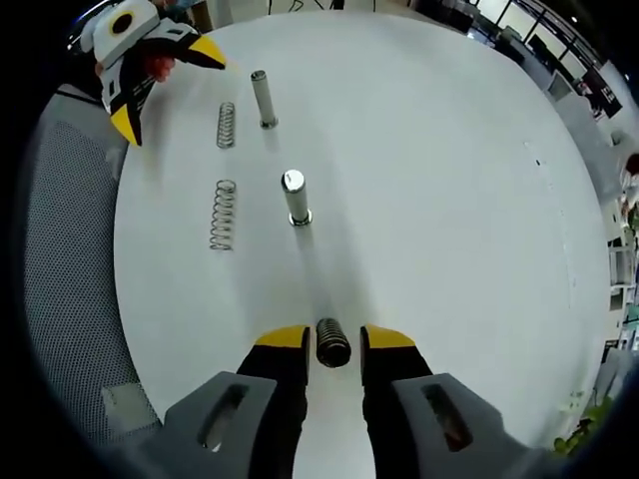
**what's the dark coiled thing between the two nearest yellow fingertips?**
It looks like a dark coil spring.

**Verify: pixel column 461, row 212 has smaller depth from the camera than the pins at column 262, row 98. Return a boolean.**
False

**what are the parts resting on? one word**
Table

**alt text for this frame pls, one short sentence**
Wrist view of a yellow-tipped gripper over a white table with metal pins and coil springs.

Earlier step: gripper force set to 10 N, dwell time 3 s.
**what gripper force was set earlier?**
10 N

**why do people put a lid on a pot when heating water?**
It traps heat and steam, so the water boils faster.

